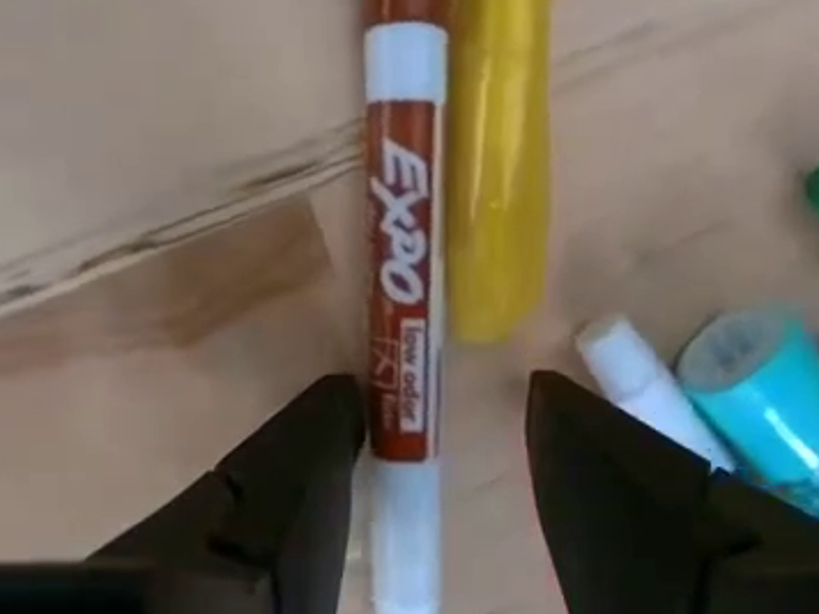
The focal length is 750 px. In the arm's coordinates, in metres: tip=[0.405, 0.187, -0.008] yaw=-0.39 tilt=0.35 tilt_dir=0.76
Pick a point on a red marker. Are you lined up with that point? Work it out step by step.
Red marker: at (399, 274)
Spot straight below the gripper: (438, 403)
Error right in the picture ≈ -0.008 m
Error up in the picture ≈ 0.019 m
Picture right, in the arm's axes = (cos(yaw), sin(yaw)) = (cos(-0.39), sin(-0.39)) = (0.925, -0.380)
Picture up, in the arm's axes = (-sin(yaw), cos(yaw)) = (0.380, 0.925)
Move = error right · picture right + error up · picture up = -0.008 · (0.925, -0.380) + 0.019 · (0.380, 0.925) = (0.000, 0.021) m
Target = tip + move = (0.405, 0.187) + (0.000, 0.021) = (0.405, 0.208) m
Distance to move = √(0.000² + 0.021²) = 0.021 m
Lined up (within 0.02 m)? 0.021 ≥ 0.02, so no
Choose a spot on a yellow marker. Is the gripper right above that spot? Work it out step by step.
Yellow marker: at (502, 90)
Spot straight below the gripper: (438, 403)
Error right in the picture ≈ 0.006 m
Error up in the picture ≈ 0.044 m
Picture right, in the arm's axes = (cos(yaw), sin(yaw)) = (cos(-0.39), sin(-0.39)) = (0.925, -0.380)
Picture up, in the arm's axes = (-sin(yaw), cos(yaw)) = (0.380, 0.925)
Move = error right · picture right + error up · picture up = 0.006 · (0.925, -0.380) + 0.044 · (0.380, 0.925) = (0.022, 0.038) m
Target = tip + move = (0.405, 0.187) + (0.022, 0.038) = (0.427, 0.225) m
Distance to move = √(0.022² + 0.038²) = 0.044 m
Lined up (within 0.02 m)? 0.044 ≥ 0.02, so no
